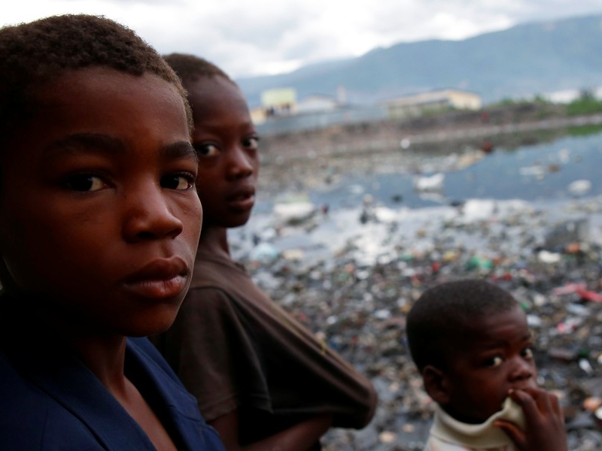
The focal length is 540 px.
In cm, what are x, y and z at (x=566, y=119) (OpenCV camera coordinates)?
(1580, -634, 3115)

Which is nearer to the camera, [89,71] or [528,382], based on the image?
[89,71]

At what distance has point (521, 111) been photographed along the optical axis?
3282cm

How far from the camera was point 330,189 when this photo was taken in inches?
560

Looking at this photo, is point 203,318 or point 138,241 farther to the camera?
point 203,318

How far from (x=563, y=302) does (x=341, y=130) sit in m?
29.5

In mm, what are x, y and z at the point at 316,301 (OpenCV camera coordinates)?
(167, 808, 5667)

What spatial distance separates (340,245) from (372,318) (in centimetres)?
297

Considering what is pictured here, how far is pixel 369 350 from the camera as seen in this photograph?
434 cm

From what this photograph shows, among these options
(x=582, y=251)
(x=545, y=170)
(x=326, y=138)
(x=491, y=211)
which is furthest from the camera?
(x=326, y=138)

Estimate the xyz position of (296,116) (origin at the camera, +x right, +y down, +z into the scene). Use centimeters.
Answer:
(-31, -751, 3710)

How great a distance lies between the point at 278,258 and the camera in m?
7.51

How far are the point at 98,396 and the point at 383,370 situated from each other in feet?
11.4

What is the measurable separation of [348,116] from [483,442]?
1452 inches

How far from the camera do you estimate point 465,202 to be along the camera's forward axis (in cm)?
977

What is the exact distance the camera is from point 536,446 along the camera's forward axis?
136cm

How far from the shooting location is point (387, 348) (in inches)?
167

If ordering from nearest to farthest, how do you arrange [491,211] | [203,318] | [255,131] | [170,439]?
1. [170,439]
2. [203,318]
3. [255,131]
4. [491,211]

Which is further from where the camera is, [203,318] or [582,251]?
[582,251]

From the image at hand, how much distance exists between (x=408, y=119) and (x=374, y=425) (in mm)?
32316

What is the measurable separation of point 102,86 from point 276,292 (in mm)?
5572

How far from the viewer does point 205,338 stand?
3.85ft

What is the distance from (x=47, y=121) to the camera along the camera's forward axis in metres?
0.64
